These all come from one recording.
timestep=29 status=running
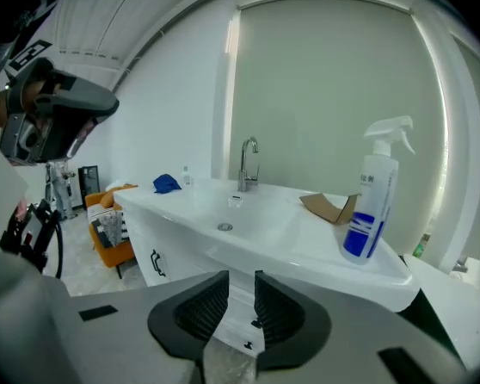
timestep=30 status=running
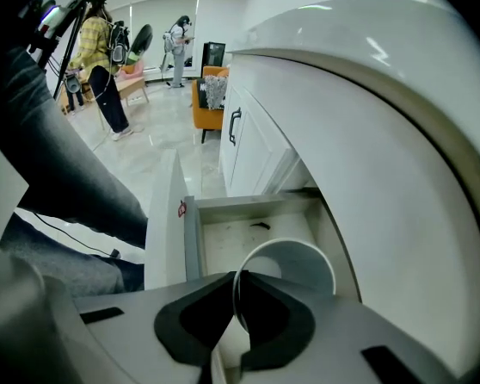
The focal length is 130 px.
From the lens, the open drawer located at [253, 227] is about 22.3 cm away.
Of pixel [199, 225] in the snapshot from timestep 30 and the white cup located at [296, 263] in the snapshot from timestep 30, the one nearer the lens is the white cup located at [296, 263] in the snapshot from timestep 30.
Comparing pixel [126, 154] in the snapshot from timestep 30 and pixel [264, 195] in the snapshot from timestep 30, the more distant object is pixel [126, 154] in the snapshot from timestep 30.
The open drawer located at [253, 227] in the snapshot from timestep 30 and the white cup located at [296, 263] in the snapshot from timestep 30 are 11.9 cm apart.
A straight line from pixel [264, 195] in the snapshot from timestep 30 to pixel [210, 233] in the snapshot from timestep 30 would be 11.0 cm long.
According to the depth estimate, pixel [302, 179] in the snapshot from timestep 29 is 73.2 cm from the camera.
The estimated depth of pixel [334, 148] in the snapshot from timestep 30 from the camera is 9.6 cm.
